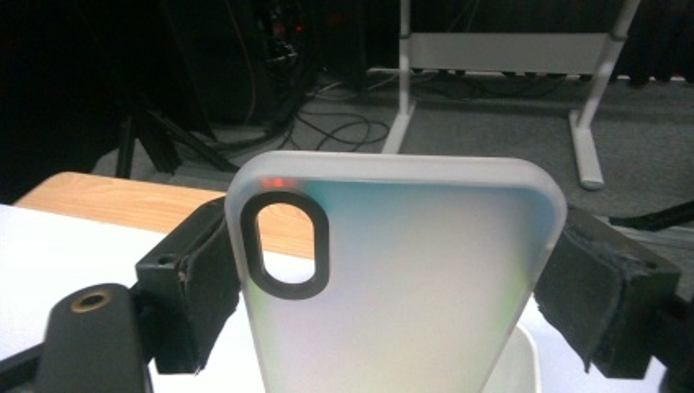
[request] Quick one: depth of the spot at pixel (575, 102), in m? No need to be exact. Answer in JSON.
[reply] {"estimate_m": 1.7}
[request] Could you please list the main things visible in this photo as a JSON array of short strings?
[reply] ["phone case", "gripper jaws", "white surface", "wooden surface", "cables", "metal stand legs", "grey floor"]
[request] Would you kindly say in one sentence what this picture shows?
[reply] A frosted phone case with a dark-rimmed camera cutout is held between two black gripper jaws over a white surface, with cables and a metal stand on the grey floor behind.
[request] Say how far the phone case near (393, 277) is from the spot at pixel (97, 28). Give it in m. No need to be exact. Answer in JSON.
[reply] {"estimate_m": 1.5}
[request] Which has the lower depth value, the spot at pixel (56, 236) or the phone case near (393, 277)? Answer in JSON.
[reply] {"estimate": "phone case near (393, 277)"}
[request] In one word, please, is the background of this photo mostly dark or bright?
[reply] Dark
